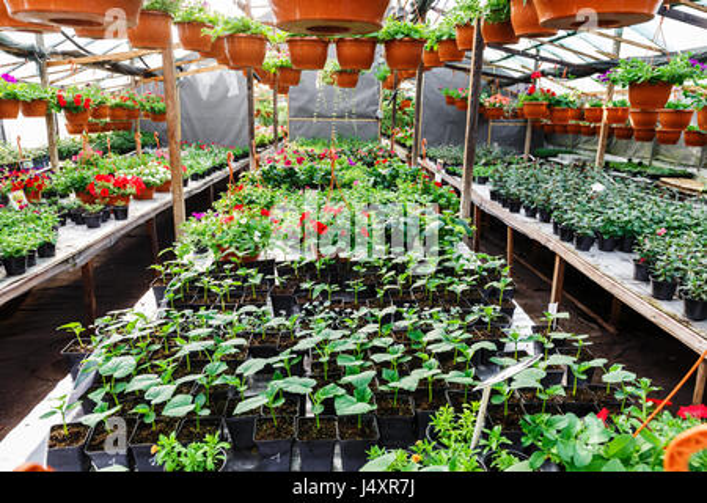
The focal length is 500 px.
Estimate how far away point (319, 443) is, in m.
1.507
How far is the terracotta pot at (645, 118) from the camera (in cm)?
549.2
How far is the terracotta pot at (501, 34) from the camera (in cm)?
369.7
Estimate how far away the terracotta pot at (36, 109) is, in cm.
503.9
